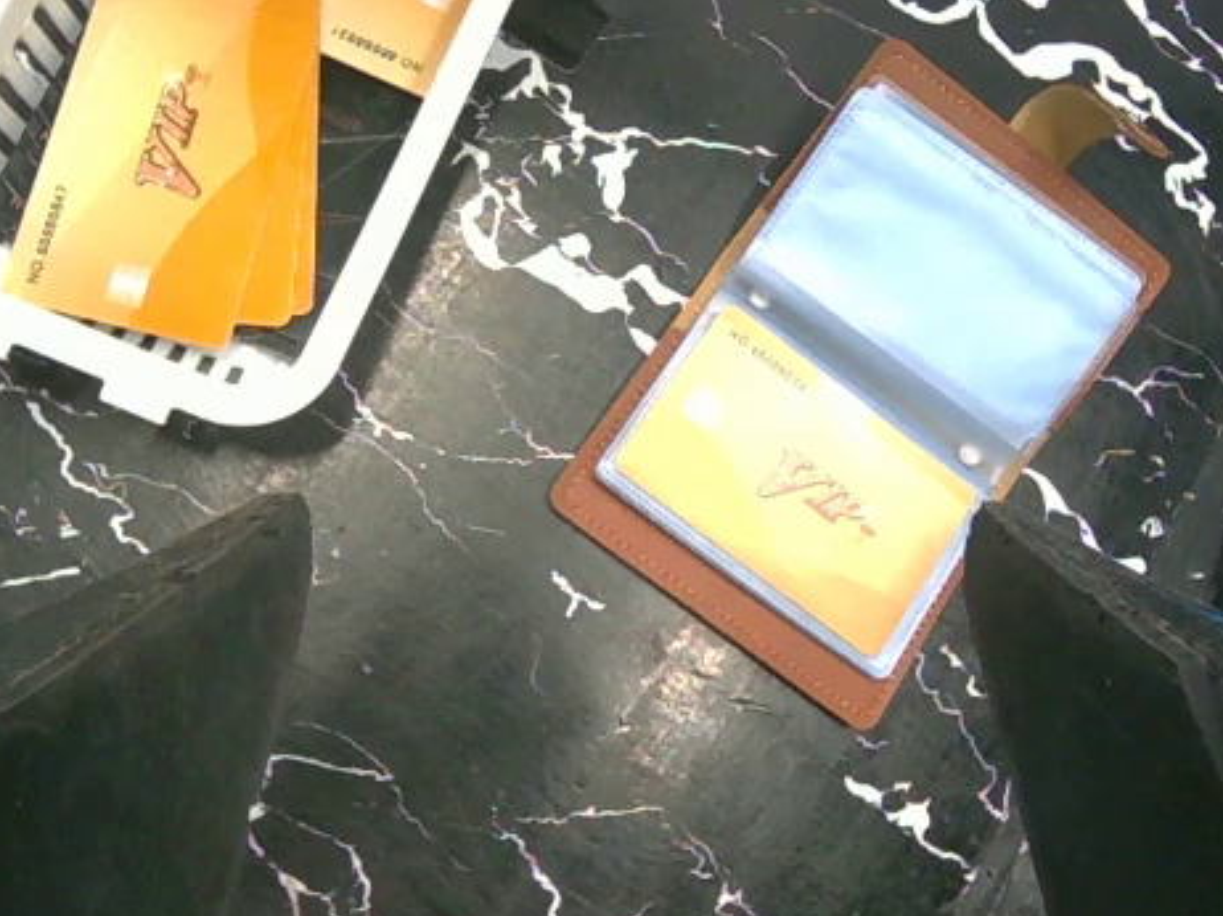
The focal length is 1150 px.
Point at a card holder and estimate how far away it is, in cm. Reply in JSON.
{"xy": [922, 297], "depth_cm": 30.6}
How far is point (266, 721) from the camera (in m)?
0.14
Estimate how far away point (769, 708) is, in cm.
30.0
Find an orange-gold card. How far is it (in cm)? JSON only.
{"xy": [758, 459], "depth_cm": 29.9}
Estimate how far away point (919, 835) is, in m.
0.30
